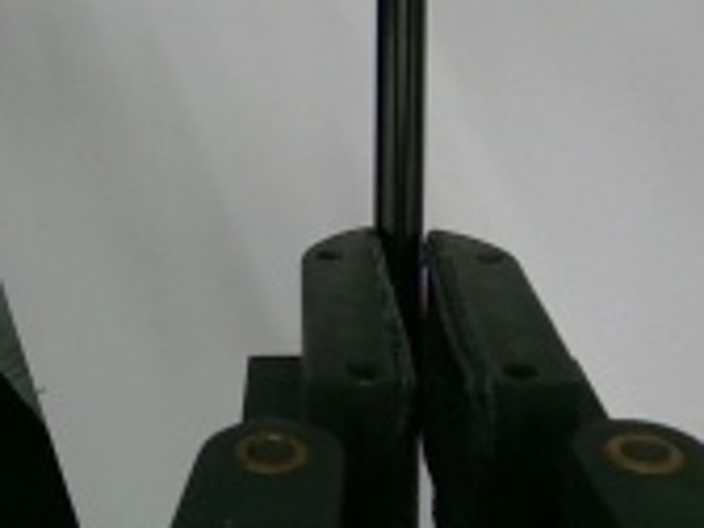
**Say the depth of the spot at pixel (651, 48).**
Looks like 20.9 centimeters.

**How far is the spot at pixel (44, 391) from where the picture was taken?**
I'd say 23.0 centimeters.

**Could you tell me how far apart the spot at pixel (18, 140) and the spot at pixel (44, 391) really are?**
Straight line: 6.8 centimeters.

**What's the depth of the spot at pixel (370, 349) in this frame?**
The depth is 8.3 centimeters.

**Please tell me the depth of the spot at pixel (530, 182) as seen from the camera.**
Somewhere near 21.0 centimeters.

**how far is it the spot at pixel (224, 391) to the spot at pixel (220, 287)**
Straight line: 2.6 centimeters.

